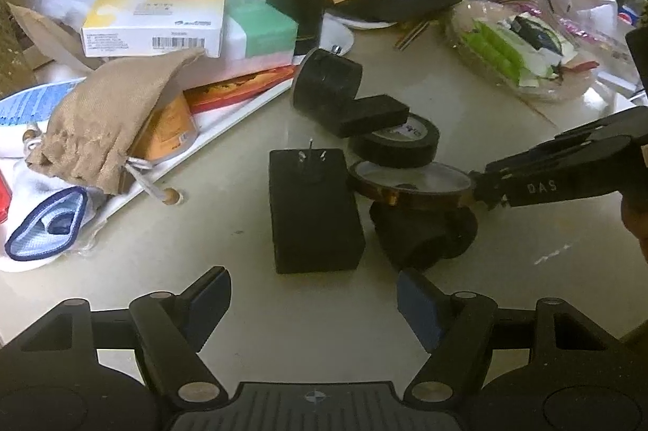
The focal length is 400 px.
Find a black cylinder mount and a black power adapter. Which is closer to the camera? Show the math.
Black cylinder mount: at (334, 87), depth ≈ 30.3 cm
Black power adapter: at (315, 214), depth ≈ 24.1 cm
Depths: 24.1 < 30.3
Closer: black power adapter
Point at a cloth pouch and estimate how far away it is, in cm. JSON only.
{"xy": [106, 118], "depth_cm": 22.1}
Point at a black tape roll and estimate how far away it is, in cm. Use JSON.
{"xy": [395, 140], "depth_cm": 29.0}
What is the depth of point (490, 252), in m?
0.27
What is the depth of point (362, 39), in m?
0.46
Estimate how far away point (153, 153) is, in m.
0.26
